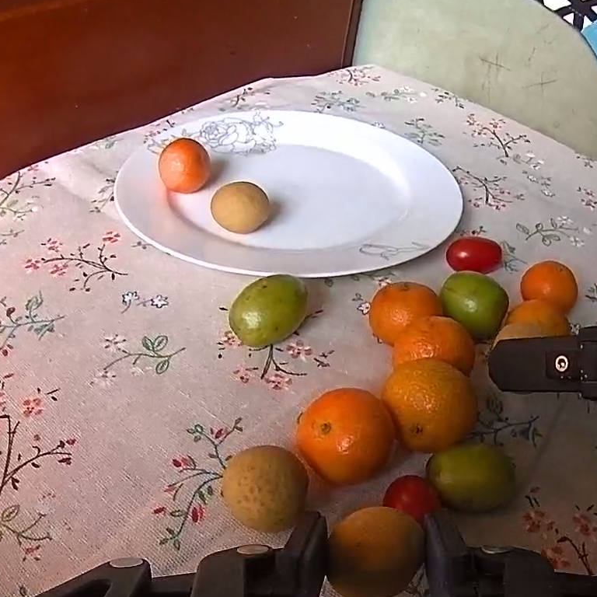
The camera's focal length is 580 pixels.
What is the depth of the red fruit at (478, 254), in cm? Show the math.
Actual size ≈ 3.1 cm
Endpoints: (446, 252), (503, 256)
Apparent size = sqrt((503 - 446)^2 + (256 - 252)^2) = 57 px
Depth = focal length * actual size / apparent size = 580 * 3.1 / 57 = 31.5 cm
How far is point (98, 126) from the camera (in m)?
0.357
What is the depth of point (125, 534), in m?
0.172
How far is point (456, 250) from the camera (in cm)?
29.8
